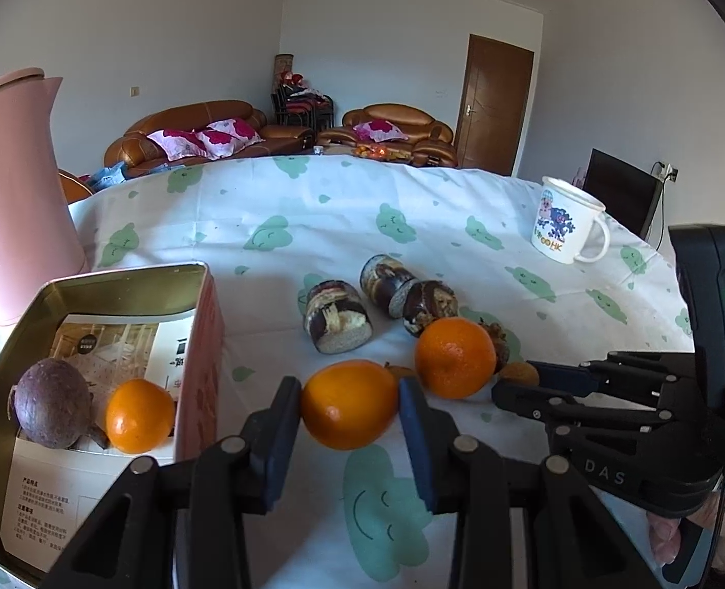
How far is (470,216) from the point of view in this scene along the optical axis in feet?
1.302

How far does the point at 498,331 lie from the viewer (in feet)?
0.648

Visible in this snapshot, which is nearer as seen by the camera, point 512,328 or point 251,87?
point 512,328

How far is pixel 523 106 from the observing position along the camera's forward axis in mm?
3250

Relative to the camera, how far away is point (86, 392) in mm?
116

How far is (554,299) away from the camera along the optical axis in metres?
0.282

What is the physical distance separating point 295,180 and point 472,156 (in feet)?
13.842

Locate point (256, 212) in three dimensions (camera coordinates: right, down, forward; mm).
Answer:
(-116, -91, 324)

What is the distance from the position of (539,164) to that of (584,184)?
6.139ft

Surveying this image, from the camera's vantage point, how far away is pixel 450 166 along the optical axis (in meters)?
3.043

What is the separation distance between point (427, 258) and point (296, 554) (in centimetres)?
27.7

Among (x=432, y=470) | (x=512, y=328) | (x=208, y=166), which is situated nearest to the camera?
(x=432, y=470)

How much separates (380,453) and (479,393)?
0.077 meters

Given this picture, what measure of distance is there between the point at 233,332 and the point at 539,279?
308 millimetres

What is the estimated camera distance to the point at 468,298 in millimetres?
263

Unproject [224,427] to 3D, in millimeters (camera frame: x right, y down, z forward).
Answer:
(-73, 71, 144)

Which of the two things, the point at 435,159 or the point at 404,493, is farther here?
the point at 435,159

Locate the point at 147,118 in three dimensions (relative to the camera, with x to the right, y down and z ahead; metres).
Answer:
(-1.784, -1.516, 1.867)

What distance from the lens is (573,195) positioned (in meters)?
0.314

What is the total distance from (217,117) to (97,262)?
9.982 ft

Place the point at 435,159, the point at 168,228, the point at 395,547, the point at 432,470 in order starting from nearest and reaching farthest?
the point at 432,470
the point at 395,547
the point at 168,228
the point at 435,159

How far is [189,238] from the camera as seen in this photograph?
292 mm

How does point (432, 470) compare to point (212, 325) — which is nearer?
point (432, 470)
